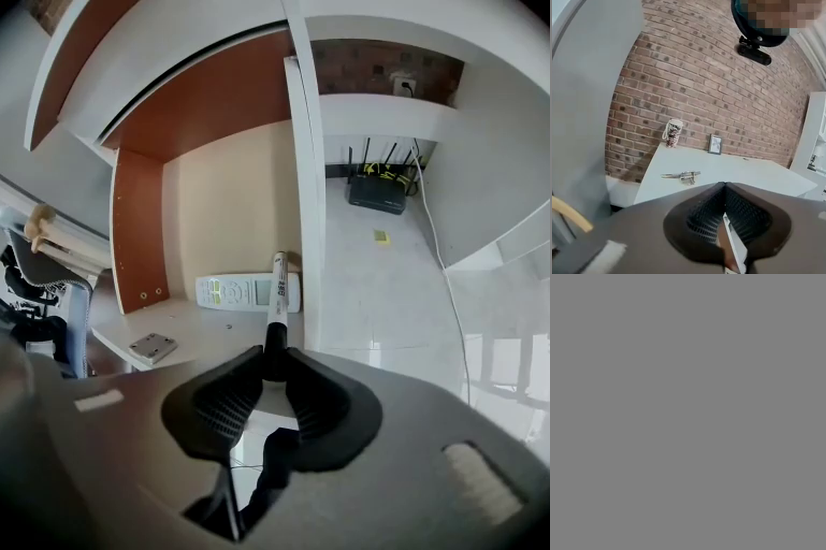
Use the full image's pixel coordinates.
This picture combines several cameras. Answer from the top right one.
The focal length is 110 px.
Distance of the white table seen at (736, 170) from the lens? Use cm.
57
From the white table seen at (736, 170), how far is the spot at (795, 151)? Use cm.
135
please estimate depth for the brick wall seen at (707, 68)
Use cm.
69
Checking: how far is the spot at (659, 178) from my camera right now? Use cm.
37
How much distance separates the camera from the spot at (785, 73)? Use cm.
74
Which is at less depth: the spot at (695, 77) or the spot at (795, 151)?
spot at (695, 77)
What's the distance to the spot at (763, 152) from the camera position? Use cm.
94
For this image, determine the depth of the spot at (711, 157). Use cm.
70
